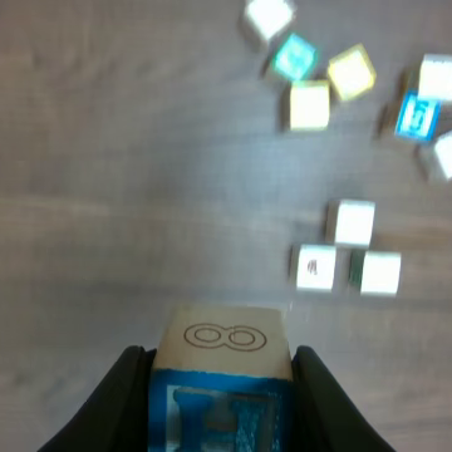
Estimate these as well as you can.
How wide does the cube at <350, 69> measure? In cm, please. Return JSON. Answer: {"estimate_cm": 3.4}
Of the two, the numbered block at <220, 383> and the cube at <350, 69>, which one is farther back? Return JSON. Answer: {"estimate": "cube"}
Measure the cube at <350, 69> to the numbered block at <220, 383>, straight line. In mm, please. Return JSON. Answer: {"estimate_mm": 307}
